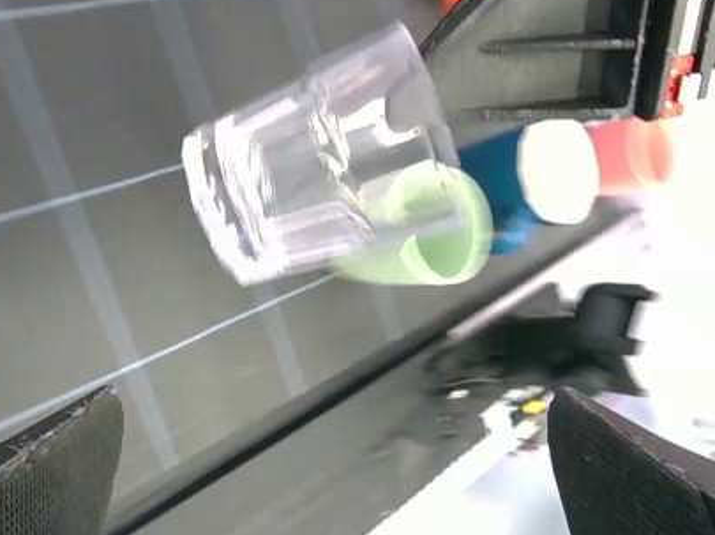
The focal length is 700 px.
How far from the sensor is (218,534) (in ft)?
1.477

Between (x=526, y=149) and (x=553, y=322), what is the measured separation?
0.159m

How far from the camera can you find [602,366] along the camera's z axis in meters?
0.527

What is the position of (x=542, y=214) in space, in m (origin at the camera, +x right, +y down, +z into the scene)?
(0.139, -0.039, 0.526)

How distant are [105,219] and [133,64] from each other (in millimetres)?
103

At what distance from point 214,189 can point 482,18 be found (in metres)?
0.102

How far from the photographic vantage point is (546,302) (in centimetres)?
69.5

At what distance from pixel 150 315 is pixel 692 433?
0.708m

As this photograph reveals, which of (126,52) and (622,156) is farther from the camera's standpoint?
(622,156)

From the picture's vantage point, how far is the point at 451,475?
1.938ft

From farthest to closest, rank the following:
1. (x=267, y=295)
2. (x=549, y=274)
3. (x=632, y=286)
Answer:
(x=549, y=274), (x=632, y=286), (x=267, y=295)

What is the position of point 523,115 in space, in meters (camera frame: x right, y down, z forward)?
(0.056, -0.051, 0.240)

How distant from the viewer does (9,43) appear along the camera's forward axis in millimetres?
402

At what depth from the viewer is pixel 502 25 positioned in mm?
229

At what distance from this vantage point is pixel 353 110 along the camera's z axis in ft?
0.650

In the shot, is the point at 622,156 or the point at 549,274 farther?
the point at 549,274

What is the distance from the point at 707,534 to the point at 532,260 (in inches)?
24.69

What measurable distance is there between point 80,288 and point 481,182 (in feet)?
1.008

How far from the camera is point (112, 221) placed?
43.0 cm

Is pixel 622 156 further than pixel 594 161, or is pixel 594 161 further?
pixel 622 156

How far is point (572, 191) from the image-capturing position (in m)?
0.549

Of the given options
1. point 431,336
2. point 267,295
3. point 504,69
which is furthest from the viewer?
point 431,336

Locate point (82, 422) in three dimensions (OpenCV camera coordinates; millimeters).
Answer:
(-50, 28, 123)
